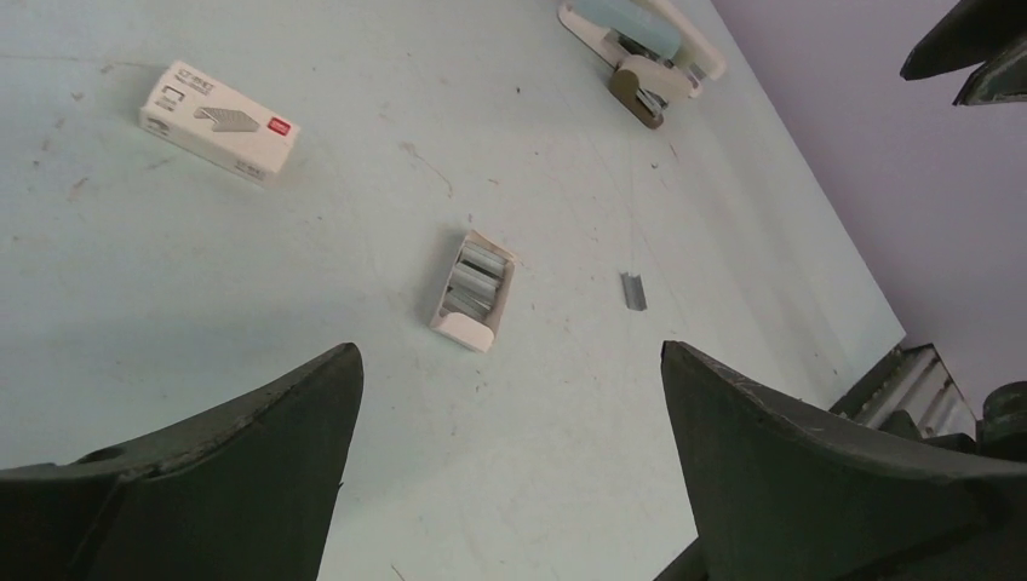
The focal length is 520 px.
The small white labelled box at pixel (x=198, y=114) measures 3 cm across.
The depth of the stapler at pixel (x=640, y=35) is 45 cm.
